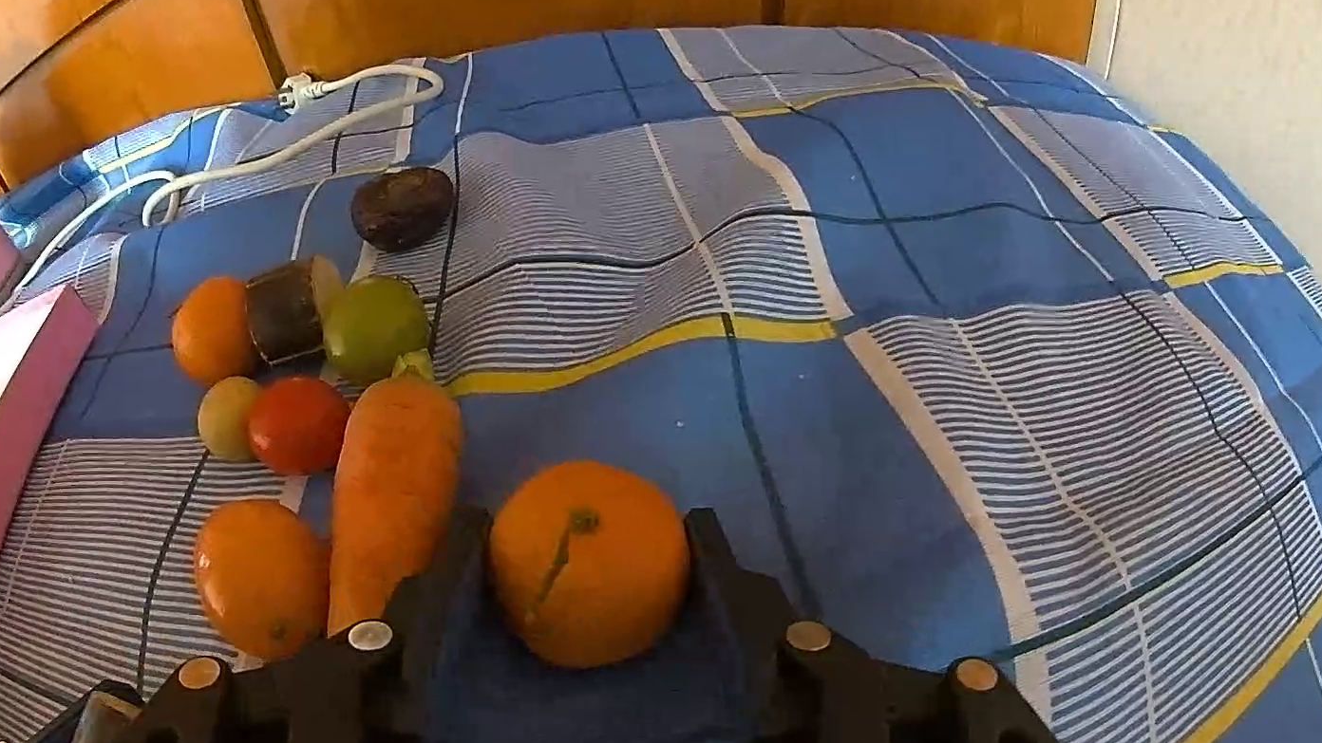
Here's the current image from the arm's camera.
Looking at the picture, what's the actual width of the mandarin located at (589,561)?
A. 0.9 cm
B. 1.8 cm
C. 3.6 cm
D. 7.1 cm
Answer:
C.
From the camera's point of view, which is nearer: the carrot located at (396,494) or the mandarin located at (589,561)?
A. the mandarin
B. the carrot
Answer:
A.
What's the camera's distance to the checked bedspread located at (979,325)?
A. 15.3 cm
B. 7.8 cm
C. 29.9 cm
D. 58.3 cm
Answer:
A.
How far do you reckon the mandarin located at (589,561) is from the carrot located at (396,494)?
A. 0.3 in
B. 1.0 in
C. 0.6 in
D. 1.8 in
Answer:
D.
